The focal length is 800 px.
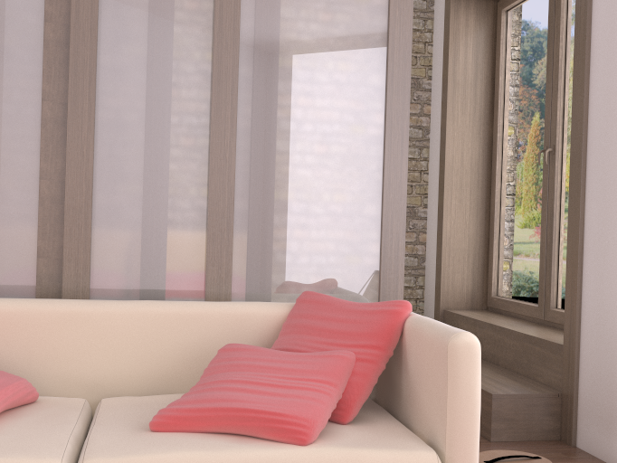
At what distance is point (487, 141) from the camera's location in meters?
5.87

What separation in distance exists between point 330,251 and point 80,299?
98cm

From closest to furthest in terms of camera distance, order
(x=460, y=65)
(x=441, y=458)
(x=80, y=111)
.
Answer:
(x=441, y=458), (x=80, y=111), (x=460, y=65)

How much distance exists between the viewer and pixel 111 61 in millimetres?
3100

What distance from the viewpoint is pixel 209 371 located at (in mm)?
2548

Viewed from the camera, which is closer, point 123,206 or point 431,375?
point 431,375

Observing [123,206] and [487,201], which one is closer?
[123,206]

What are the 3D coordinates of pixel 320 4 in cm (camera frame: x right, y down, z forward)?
(5, -90, 320)

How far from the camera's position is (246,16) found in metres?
3.14

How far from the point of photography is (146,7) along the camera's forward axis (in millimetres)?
3121

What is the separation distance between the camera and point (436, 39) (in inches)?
243

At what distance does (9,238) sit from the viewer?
10.1ft

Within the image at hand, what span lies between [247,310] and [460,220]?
3.24m

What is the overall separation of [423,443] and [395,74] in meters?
1.57

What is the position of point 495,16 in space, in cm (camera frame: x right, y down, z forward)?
(137, -158, 588)

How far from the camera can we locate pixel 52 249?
122 inches

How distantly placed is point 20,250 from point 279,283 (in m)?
1.00

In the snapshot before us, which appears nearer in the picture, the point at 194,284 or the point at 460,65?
the point at 194,284

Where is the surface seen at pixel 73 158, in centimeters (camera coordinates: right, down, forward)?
(-89, -28, 306)

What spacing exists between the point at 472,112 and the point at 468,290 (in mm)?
1304

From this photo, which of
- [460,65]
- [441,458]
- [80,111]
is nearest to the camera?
[441,458]

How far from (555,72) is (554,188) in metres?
0.72

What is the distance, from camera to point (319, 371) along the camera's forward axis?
96.3 inches
